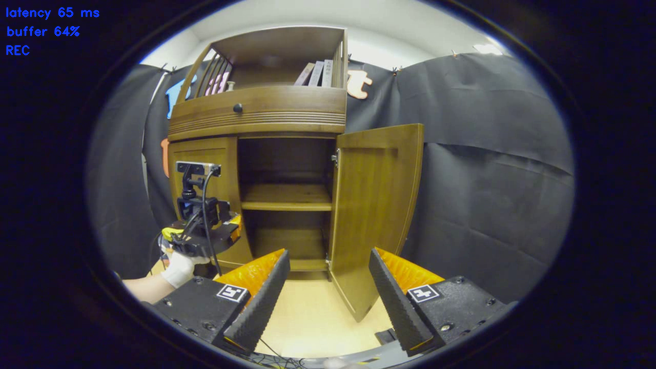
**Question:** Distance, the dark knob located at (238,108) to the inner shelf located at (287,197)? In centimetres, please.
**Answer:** 34.9 cm

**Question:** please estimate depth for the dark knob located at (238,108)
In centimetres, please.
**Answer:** 32.6 cm

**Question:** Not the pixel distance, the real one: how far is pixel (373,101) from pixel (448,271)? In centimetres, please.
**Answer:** 130.5 cm

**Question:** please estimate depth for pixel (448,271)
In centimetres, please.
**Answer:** 60.5 cm

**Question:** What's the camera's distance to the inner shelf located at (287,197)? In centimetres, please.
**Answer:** 52.7 cm

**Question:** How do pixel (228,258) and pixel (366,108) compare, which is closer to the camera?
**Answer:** Pixel (228,258)

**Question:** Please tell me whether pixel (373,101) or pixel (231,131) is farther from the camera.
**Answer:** Pixel (373,101)

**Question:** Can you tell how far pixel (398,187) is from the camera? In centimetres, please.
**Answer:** 19.3 cm

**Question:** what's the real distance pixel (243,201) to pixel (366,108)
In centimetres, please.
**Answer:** 98.0 cm

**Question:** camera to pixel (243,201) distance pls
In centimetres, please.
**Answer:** 46.7 cm

